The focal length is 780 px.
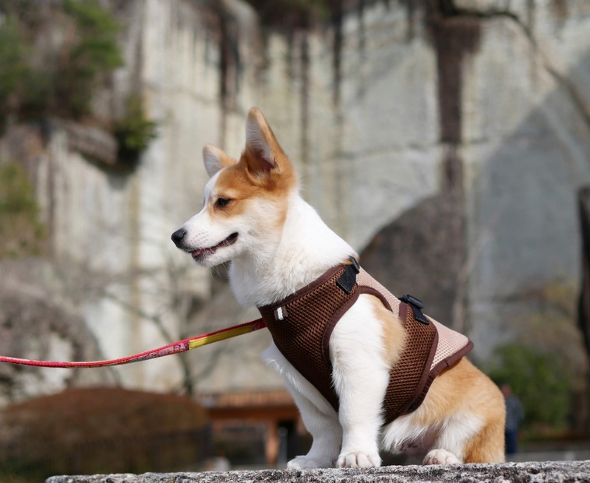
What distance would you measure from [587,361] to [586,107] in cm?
1143

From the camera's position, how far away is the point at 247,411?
63.1 feet

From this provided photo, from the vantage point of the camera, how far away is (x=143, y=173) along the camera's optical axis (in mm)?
22125

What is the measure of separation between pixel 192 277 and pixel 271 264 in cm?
1999

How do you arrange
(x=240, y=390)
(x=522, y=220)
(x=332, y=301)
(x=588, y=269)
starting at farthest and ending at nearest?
(x=522, y=220) → (x=240, y=390) → (x=588, y=269) → (x=332, y=301)

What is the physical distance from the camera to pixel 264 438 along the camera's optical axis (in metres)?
24.7

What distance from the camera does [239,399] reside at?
63.2ft

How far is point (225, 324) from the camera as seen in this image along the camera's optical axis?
1841 cm

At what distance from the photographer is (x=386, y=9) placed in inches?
1057

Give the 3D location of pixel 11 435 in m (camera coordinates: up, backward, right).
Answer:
(-2.32, -9.29, -3.39)

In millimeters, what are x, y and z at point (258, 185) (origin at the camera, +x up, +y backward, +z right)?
(240, -3350, -158)

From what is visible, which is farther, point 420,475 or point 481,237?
point 481,237

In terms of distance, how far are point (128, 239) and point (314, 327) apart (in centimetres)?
1864

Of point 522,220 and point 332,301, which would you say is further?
point 522,220

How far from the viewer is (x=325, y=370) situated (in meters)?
3.09

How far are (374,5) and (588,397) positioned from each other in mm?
14715

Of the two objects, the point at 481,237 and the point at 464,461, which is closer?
the point at 464,461

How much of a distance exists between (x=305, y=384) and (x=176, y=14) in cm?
2184

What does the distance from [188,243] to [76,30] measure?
18244 mm

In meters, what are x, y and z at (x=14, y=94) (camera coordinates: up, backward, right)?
(3.57, -18.92, -6.82)

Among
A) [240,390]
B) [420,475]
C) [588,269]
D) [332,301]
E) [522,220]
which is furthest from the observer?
[522,220]

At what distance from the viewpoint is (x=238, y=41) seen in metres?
25.9

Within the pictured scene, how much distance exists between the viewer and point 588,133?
24.2m
